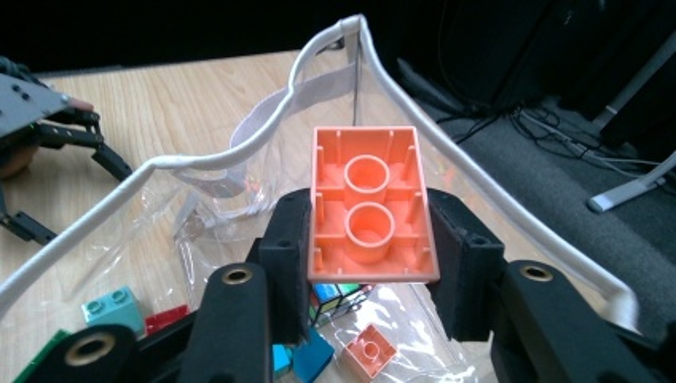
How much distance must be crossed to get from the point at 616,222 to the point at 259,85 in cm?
149.7

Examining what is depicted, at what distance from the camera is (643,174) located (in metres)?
1.554

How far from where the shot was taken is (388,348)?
280mm

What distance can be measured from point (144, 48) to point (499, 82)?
129.4 cm

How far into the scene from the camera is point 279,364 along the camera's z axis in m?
0.249

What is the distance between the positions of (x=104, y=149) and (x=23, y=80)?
91mm

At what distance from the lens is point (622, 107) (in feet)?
5.239

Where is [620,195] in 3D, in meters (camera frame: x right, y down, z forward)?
(1.153, 0.016, 1.400)

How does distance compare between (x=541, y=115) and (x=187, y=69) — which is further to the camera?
(x=541, y=115)

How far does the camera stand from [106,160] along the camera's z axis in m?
0.341

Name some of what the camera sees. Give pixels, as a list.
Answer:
- orange brick (370, 206)

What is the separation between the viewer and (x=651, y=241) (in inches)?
51.73

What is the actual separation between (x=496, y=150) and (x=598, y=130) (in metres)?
0.682

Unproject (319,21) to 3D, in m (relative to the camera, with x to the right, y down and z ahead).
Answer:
(-0.064, -0.612, 1.244)

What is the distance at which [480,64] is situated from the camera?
140.9 cm

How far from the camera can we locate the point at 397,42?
1415 mm

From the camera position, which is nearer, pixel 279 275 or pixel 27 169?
pixel 279 275

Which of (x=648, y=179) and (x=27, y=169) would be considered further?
(x=648, y=179)
